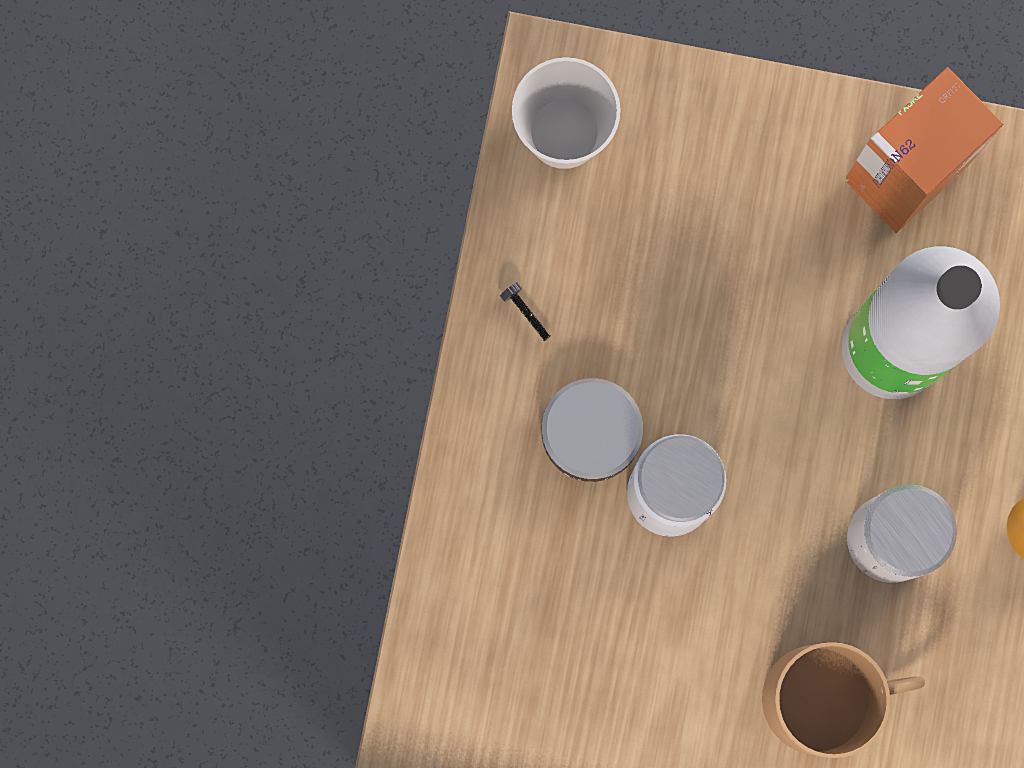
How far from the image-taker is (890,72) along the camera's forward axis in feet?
9.637

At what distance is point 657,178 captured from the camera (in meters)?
2.023

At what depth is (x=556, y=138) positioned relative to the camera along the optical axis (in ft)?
6.639

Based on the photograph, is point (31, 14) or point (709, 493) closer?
point (709, 493)

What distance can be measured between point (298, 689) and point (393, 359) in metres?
0.419

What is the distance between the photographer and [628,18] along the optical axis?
2948mm

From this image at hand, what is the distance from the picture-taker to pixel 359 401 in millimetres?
2886

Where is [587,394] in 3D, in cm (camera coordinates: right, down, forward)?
(6.3, 0.9, 196.3)

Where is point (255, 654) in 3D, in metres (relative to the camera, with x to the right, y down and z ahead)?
(-0.311, 0.328, 2.846)

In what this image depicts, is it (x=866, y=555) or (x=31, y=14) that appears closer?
(x=866, y=555)

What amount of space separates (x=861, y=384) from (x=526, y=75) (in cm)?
38.5

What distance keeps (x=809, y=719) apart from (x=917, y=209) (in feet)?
1.424

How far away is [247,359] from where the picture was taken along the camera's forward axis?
113.90 inches

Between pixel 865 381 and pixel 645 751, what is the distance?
0.360 meters

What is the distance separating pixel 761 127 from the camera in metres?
2.028

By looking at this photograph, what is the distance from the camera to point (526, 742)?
6.432 ft

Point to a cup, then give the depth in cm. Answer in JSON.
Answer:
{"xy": [566, 111], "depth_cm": 202.7}

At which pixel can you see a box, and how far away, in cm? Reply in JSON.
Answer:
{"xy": [922, 149], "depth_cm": 186.7}
